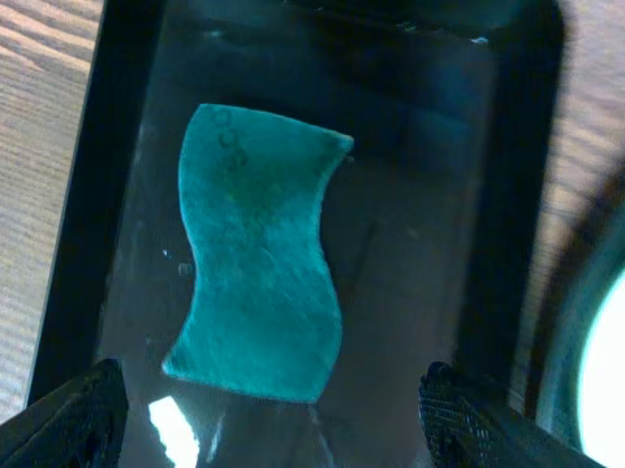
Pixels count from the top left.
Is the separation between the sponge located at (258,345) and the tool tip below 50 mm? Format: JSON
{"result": false}

